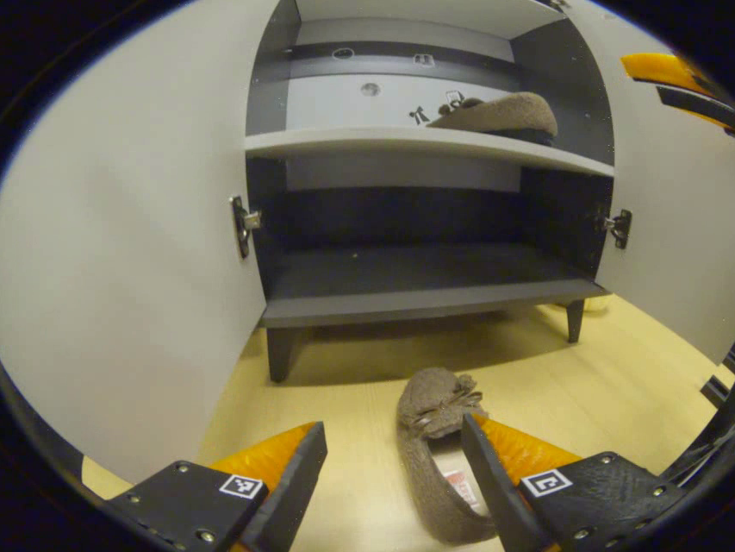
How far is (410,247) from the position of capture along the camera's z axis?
471mm

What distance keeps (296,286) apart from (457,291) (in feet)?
0.628

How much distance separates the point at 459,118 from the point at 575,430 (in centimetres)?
44.0

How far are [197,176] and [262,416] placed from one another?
11.12 inches

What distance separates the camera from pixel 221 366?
0.566ft

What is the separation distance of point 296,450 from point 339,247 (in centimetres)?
40.6

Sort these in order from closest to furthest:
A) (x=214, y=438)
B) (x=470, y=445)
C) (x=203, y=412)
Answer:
(x=470, y=445) → (x=203, y=412) → (x=214, y=438)

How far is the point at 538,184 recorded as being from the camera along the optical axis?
0.440m

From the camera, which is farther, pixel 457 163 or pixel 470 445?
pixel 457 163

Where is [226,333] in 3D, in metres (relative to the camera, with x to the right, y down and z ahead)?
(-0.109, 0.048, 0.188)

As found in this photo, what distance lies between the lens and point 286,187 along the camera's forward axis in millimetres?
448

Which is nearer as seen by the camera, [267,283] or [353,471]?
[353,471]

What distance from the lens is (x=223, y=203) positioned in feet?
0.619

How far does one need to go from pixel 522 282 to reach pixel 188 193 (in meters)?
0.371

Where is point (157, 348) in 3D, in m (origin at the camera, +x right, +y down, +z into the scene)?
(-0.111, 0.041, 0.109)

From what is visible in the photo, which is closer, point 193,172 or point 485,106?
point 193,172

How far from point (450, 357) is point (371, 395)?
12.9cm

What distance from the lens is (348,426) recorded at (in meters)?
0.254

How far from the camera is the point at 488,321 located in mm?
433

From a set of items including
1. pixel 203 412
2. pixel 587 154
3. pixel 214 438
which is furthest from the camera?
pixel 587 154

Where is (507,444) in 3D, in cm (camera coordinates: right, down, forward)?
(6.2, 8.5, 9.0)

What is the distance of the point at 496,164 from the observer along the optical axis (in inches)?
18.91

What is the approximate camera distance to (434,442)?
0.736 feet
